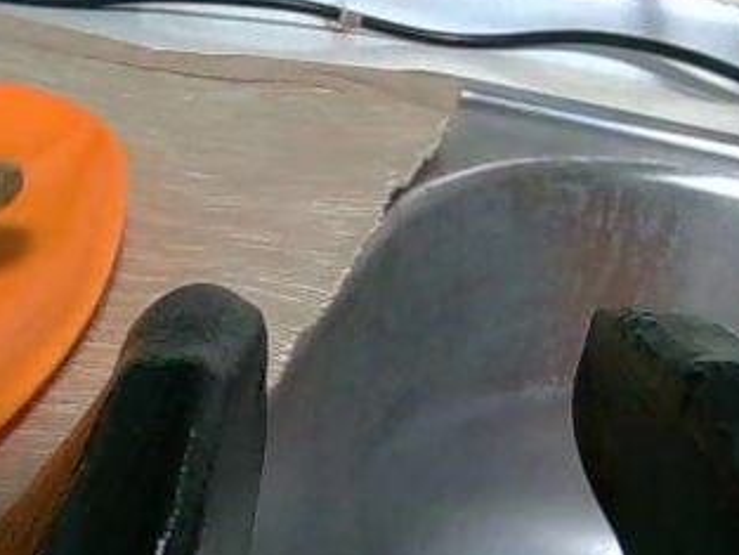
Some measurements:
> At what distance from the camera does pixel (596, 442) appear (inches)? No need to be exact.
It's roughly 4 in from the lens.
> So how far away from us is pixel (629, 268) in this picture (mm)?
Roughly 334 mm from the viewpoint.
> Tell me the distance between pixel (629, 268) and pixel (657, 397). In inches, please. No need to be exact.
I'd say 10 in.
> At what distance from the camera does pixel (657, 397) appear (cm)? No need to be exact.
Somewhere near 8 cm.
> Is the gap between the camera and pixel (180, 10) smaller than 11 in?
Nope
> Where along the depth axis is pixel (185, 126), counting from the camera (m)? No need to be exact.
Looks like 0.28 m.
